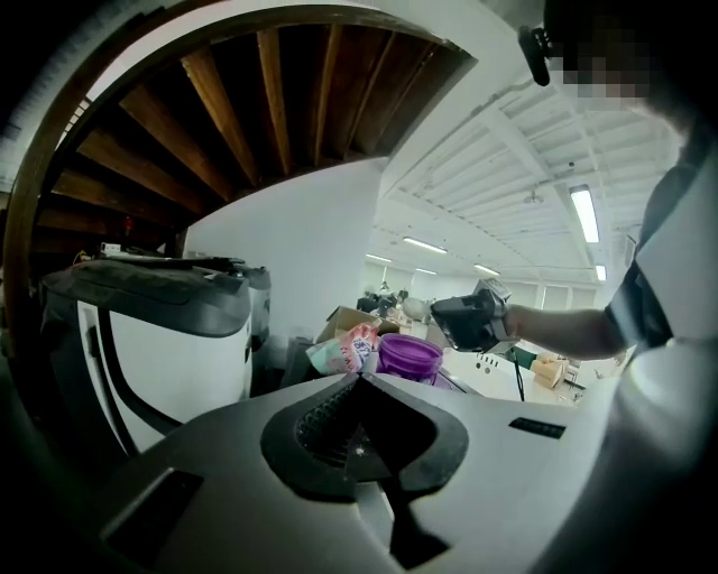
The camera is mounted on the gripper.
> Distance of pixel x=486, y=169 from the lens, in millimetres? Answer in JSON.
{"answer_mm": 1342}
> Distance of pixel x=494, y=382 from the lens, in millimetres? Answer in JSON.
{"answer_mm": 1999}
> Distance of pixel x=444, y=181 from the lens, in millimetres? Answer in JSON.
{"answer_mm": 1784}
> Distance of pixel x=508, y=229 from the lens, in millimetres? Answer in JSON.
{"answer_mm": 2337}
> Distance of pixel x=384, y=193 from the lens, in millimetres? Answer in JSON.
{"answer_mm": 2080}
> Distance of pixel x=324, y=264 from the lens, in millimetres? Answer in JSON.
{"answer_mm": 1552}
